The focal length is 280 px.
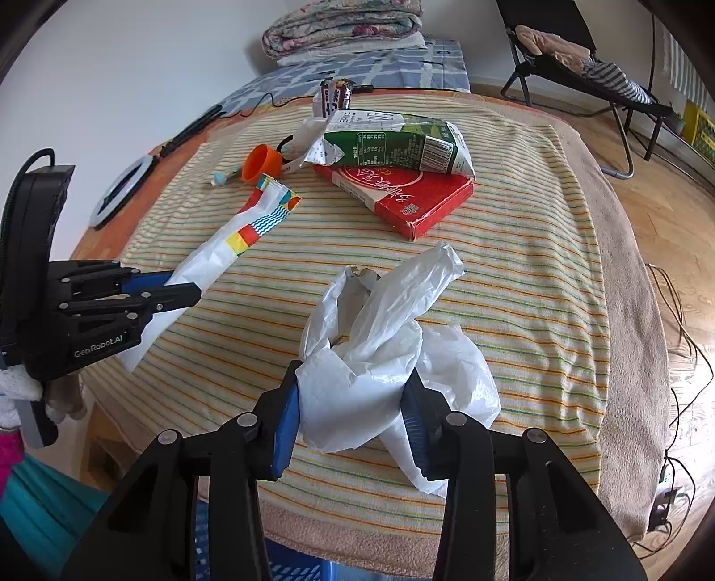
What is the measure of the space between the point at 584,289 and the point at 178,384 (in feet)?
1.065

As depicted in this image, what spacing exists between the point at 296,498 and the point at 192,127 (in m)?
0.783

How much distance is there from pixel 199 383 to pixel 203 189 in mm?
260

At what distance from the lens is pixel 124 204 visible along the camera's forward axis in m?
0.447

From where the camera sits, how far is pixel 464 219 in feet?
0.663

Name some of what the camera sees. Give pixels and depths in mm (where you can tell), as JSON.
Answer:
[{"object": "blue basket", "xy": [286, 568]}, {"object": "crumpled white plastic bag", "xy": [380, 331], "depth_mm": 106}, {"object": "wrapper", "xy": [241, 228], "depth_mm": 190}]

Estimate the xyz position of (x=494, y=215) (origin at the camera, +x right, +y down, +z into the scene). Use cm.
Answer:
(11.8, -6.8, 19.9)

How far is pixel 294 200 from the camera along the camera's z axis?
201 mm

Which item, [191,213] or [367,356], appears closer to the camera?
[367,356]

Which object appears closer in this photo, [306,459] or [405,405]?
[405,405]

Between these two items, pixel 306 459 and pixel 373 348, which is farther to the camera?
pixel 306 459

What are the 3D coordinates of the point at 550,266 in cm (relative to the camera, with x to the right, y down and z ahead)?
(14.9, -2.3, 16.6)

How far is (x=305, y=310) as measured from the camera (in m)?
0.187

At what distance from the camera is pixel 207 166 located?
0.348 meters

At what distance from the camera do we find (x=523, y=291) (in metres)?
0.163

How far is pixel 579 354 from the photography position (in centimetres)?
13.0

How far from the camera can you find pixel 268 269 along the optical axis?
0.214m

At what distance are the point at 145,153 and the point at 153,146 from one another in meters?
0.041
